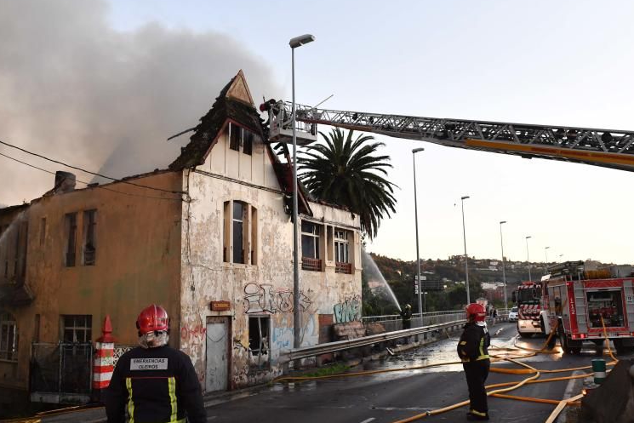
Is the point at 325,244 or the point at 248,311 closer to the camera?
the point at 248,311

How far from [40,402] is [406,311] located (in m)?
19.5

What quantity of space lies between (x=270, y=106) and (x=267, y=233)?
525 cm

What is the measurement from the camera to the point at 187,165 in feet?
50.9

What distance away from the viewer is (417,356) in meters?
22.2

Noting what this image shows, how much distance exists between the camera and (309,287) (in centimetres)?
2124

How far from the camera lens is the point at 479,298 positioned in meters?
60.3

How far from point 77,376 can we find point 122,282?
292 centimetres

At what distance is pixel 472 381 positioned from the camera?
893 centimetres

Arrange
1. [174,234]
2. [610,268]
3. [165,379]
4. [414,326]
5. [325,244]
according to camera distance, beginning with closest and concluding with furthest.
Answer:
[165,379] → [174,234] → [610,268] → [325,244] → [414,326]

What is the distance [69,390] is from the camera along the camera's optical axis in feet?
49.2

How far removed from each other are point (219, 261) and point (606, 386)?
10.9m

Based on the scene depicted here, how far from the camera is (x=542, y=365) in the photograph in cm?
1646

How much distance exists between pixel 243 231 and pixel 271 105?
5554 millimetres

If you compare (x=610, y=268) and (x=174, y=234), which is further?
(x=610, y=268)

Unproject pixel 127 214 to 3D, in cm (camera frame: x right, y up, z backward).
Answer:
(-585, -10, -1624)

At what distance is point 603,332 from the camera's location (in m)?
18.7

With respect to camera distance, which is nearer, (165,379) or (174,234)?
(165,379)

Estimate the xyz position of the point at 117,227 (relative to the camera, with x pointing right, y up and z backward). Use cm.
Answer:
(-626, -50, -1646)

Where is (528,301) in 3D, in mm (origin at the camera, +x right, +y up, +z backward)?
(11528, -4958, -30442)

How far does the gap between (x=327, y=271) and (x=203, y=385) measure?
8950 mm

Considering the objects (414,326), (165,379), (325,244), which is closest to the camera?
(165,379)

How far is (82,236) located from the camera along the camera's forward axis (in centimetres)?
1749
